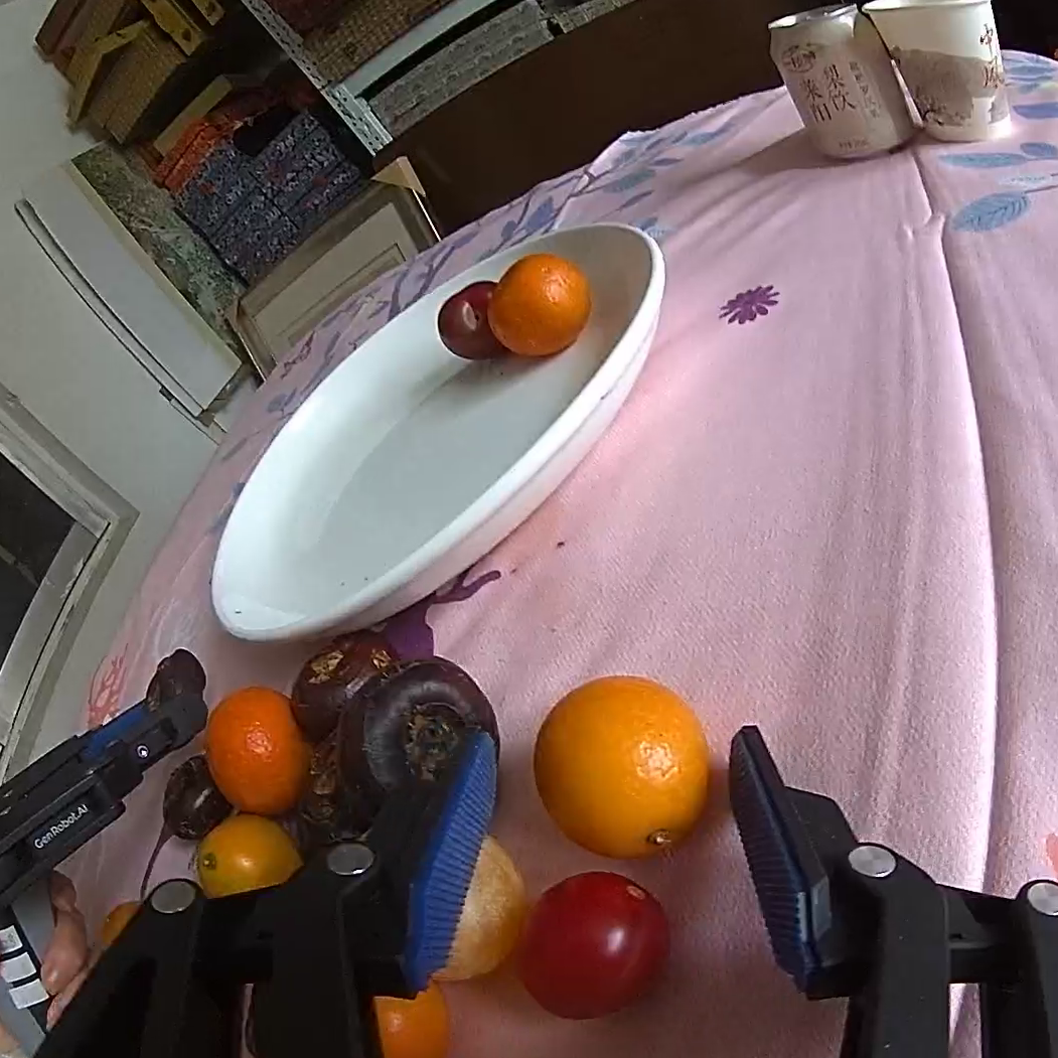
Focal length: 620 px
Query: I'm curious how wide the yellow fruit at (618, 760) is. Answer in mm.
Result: roughly 34mm
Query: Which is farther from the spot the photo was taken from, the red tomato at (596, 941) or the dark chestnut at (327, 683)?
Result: the dark chestnut
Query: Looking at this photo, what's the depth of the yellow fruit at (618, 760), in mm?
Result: roughly 110mm
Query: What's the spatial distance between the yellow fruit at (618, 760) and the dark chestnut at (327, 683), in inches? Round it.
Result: roughly 4in
